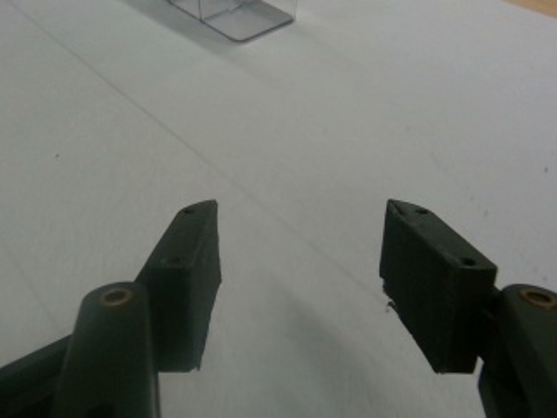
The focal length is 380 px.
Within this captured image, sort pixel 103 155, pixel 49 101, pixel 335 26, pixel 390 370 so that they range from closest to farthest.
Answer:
pixel 390 370 → pixel 103 155 → pixel 49 101 → pixel 335 26

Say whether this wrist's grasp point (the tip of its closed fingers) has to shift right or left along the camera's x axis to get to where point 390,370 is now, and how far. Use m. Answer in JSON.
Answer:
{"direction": "right", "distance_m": 0.033}

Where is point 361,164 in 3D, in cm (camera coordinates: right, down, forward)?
(4.1, -2.2, 19.2)

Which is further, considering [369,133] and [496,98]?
[496,98]

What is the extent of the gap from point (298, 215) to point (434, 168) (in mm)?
76

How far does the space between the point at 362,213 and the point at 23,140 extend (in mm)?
177

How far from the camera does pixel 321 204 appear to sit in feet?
0.571

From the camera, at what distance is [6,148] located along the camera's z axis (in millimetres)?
189

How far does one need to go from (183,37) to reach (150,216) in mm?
158

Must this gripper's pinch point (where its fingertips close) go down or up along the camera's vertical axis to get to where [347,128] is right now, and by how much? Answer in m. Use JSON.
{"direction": "up", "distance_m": 0.051}

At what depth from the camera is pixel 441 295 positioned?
0.075 meters

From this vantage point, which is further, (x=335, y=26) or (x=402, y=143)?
(x=335, y=26)

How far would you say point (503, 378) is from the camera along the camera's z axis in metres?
0.066

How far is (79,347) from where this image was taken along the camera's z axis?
2.14 inches

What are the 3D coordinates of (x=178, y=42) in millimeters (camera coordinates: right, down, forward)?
(-69, -115, 258)

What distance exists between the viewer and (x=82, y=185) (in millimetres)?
175

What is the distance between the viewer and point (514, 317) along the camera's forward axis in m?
0.063

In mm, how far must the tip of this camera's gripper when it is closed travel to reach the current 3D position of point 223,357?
54

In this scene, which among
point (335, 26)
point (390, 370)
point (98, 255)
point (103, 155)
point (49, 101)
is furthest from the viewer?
point (335, 26)

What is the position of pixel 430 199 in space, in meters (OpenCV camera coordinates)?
(0.071, -0.004, 0.179)

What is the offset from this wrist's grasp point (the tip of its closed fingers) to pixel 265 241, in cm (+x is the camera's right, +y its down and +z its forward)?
(-1.1, 0.7, 4.8)

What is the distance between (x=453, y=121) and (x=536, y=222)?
72mm

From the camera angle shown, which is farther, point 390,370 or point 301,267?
point 301,267

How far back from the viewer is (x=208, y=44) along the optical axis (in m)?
0.258

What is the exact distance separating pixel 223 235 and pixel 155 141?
0.071 metres

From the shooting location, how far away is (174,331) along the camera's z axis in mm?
73
